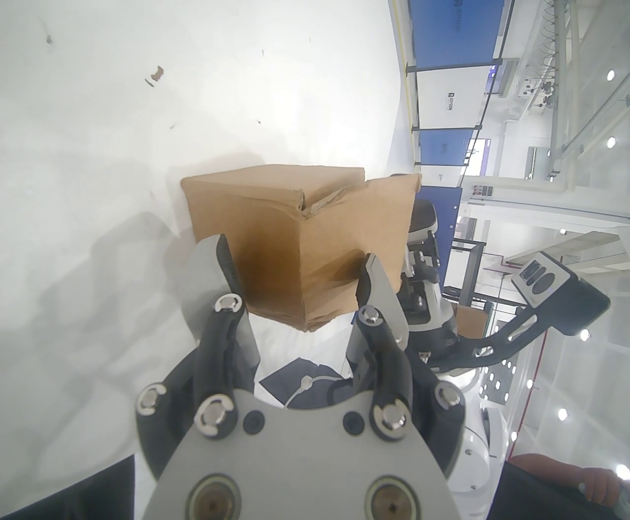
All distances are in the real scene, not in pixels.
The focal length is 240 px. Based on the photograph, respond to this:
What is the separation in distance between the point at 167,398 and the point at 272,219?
74 mm

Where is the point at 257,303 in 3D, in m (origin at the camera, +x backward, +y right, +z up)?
(-0.130, -0.027, -0.024)

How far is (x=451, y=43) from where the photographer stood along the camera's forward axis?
2553mm

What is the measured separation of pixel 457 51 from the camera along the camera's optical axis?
103.05 inches

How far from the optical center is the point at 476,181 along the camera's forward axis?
4.813m

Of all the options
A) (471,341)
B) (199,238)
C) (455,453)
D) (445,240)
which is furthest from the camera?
(445,240)

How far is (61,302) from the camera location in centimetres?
9.3

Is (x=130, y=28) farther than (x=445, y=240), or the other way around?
(x=445, y=240)

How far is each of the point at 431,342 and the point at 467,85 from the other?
4262 mm

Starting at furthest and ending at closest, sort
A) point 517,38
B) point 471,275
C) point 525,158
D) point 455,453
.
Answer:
point 525,158, point 517,38, point 471,275, point 455,453

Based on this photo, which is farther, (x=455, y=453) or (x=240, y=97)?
(x=240, y=97)

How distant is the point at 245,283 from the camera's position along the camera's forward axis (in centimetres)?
12.8

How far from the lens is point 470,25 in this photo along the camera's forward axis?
227.0cm

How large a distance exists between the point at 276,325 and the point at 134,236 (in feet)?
0.576

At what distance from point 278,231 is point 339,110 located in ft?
0.869

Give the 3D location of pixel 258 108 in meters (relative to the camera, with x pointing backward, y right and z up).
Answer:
(-0.171, -0.035, 0.112)

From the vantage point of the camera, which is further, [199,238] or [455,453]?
[199,238]

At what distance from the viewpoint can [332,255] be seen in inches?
4.57

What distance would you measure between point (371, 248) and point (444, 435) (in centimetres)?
9.1

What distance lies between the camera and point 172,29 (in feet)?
0.354

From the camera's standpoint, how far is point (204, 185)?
12.0 cm

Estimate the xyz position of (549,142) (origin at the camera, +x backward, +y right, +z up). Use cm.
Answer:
(-444.3, 503.4, 241.4)

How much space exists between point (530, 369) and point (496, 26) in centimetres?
639.5
